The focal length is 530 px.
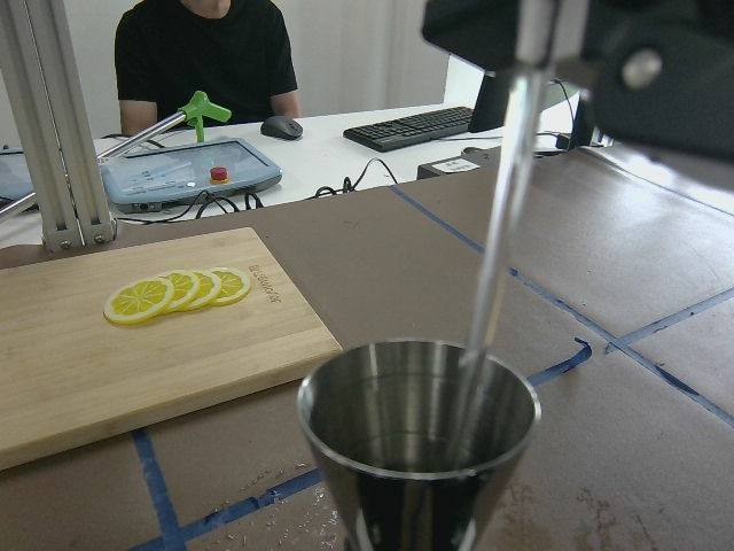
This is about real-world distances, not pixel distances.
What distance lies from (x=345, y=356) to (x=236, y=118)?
1.369 meters

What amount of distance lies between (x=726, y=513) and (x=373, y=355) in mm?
273

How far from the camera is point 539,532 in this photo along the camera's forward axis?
32.1 centimetres

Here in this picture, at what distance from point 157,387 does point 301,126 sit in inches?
38.82

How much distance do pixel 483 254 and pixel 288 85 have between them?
3.594 feet

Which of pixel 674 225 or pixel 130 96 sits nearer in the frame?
pixel 674 225

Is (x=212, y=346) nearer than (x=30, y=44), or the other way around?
(x=212, y=346)

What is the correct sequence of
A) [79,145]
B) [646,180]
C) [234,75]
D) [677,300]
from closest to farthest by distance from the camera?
[79,145]
[677,300]
[646,180]
[234,75]

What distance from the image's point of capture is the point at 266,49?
1455mm

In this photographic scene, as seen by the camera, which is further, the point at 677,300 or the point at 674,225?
the point at 674,225

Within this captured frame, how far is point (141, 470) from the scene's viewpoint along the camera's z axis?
343 mm

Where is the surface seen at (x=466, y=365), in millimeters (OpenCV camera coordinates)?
(44, 39, 236)

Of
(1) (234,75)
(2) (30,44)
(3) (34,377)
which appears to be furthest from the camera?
(1) (234,75)

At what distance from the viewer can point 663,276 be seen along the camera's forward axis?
59.6 cm

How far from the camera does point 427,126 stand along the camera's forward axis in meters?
1.335

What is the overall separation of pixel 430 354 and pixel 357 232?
0.409 meters

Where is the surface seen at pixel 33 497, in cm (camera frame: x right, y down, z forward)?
(-20.3, 13.3, 32.2)

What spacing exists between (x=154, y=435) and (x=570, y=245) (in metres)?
0.506

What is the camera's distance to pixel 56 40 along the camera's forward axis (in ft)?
1.540

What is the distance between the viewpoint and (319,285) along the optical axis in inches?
21.24

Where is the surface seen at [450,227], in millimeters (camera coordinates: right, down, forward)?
(104, -63, 670)

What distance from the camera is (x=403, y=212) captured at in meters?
0.697

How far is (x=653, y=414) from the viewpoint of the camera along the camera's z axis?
41.1 cm
